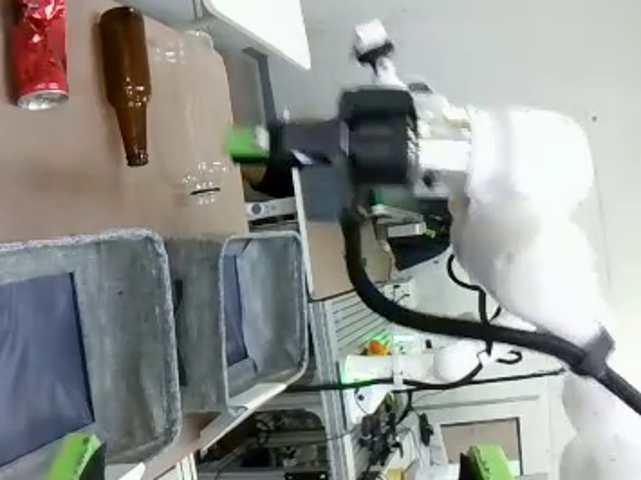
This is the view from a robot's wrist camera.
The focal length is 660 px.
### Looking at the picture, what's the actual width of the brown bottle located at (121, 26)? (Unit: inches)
2.1 inches

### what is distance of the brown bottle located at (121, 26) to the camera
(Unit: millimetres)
733 millimetres

